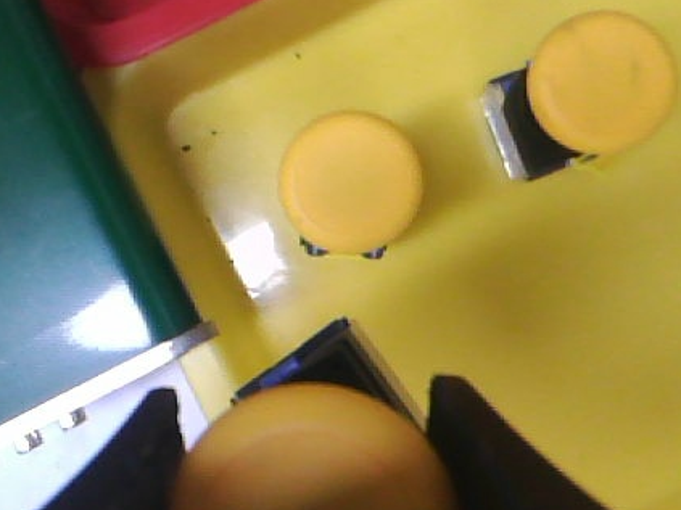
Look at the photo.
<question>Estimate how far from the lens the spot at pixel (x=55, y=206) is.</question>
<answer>21.2 centimeters.</answer>
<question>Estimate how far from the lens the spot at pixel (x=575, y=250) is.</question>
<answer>28.0 centimeters.</answer>
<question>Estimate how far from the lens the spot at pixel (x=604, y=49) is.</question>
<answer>20.9 centimeters.</answer>
